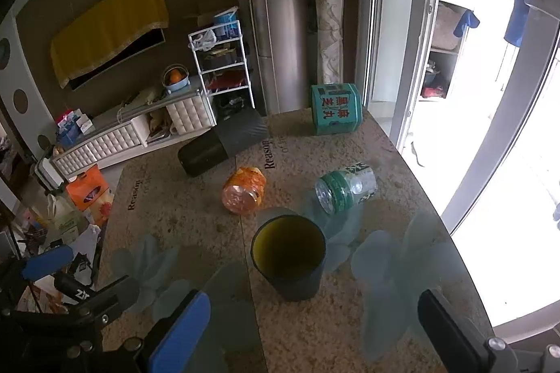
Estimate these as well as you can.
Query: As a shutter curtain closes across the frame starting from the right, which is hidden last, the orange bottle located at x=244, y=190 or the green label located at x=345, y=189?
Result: The orange bottle.
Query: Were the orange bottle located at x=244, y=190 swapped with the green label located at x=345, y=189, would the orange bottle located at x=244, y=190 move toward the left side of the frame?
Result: No.
